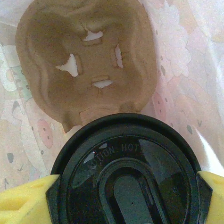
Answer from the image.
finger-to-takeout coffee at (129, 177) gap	0.9 cm
